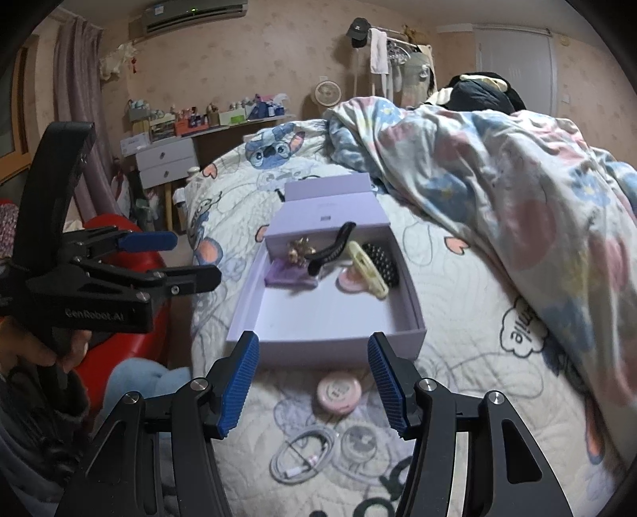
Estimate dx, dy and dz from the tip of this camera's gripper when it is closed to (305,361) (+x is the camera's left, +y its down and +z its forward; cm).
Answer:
(1.2, 6.6, 13.8)

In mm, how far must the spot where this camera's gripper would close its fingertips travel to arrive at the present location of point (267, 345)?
141

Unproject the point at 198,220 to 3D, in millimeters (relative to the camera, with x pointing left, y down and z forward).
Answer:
(303, -133, 580)

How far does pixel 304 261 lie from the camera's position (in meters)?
0.409

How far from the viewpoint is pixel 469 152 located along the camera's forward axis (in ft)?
1.342

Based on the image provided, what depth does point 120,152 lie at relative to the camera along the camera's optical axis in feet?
4.004

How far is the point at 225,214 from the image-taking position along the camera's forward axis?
58.2 centimetres

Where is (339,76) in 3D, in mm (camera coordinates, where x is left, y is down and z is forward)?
(-219, -1709, 1632)

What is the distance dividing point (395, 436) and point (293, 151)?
912mm

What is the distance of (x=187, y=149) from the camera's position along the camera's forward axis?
1251mm

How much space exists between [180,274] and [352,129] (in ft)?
2.728

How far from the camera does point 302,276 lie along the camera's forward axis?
0.388 meters

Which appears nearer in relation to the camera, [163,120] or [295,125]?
[295,125]

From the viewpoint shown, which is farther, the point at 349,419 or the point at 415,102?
the point at 415,102

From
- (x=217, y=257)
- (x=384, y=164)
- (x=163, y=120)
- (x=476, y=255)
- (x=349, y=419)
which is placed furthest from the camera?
(x=163, y=120)

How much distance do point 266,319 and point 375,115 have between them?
2.569 feet

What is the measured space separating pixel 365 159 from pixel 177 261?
122.1 centimetres

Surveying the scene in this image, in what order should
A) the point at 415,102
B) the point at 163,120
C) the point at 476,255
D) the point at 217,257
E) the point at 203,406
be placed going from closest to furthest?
1. the point at 203,406
2. the point at 476,255
3. the point at 217,257
4. the point at 163,120
5. the point at 415,102

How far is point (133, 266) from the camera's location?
72.2cm

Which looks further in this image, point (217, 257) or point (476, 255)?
point (217, 257)

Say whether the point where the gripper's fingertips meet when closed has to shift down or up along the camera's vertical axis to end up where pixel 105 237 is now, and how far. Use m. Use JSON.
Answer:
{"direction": "up", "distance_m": 0.065}

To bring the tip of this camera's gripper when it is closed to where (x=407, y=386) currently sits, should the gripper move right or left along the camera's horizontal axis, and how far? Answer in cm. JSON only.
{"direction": "right", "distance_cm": 3.3}

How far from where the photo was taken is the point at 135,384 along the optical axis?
27.2 centimetres

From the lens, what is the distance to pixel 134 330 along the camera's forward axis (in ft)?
0.293

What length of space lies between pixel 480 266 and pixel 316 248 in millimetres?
300

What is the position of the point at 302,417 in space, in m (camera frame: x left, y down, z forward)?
(0.013, 0.163, 0.239)

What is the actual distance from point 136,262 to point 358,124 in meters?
0.939
